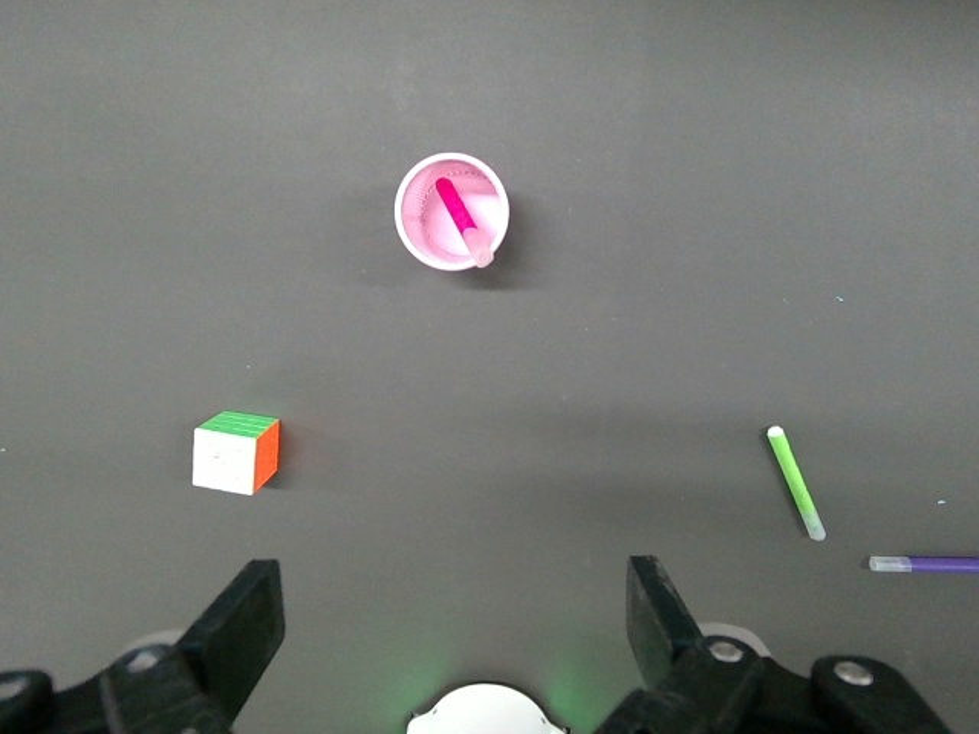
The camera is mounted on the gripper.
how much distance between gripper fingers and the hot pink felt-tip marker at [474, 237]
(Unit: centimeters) Around 35.0 centimeters.
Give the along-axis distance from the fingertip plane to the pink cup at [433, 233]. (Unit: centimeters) Around 41.1 centimeters.
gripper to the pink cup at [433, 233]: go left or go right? Left.
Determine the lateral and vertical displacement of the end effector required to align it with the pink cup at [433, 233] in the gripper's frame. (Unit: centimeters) 4.8 centimeters to the left, 15.9 centimeters up.
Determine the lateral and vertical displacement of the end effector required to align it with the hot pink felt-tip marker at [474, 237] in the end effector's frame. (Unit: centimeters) 0.6 centimeters to the left, 14.2 centimeters up.
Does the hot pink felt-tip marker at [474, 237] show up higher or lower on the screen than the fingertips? Higher.
